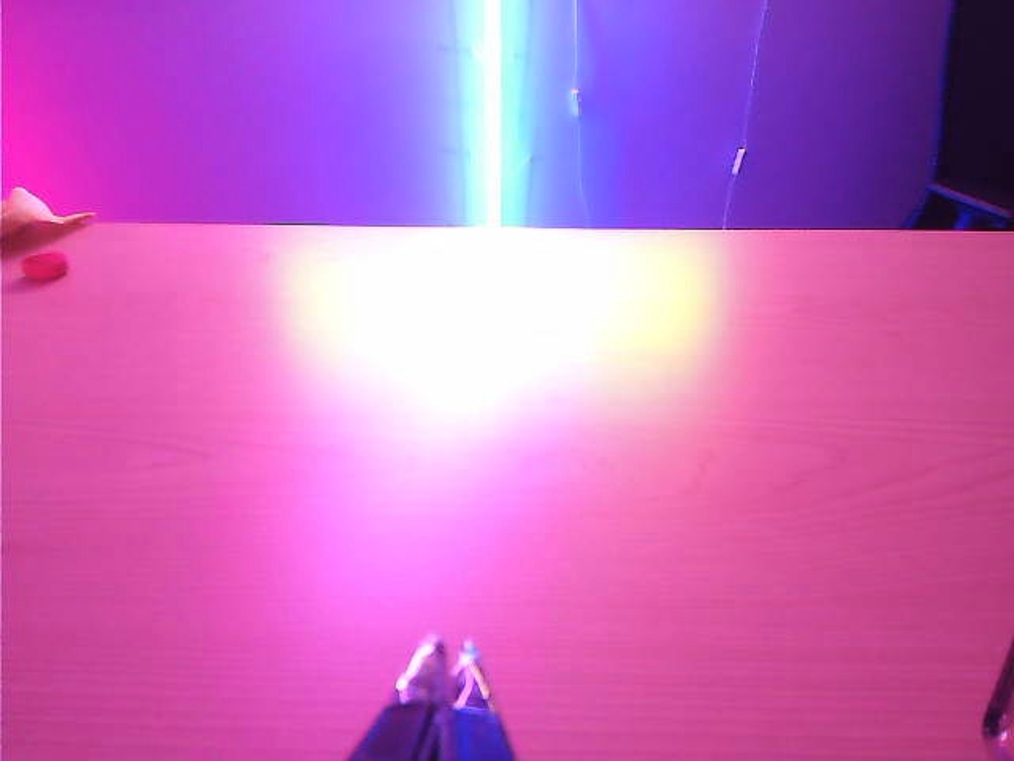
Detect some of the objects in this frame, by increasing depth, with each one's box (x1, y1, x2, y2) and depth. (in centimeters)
- red bottle cap: [22, 252, 68, 281]; 58.3 cm
- neon light tube: [483, 0, 504, 227]; 173.4 cm

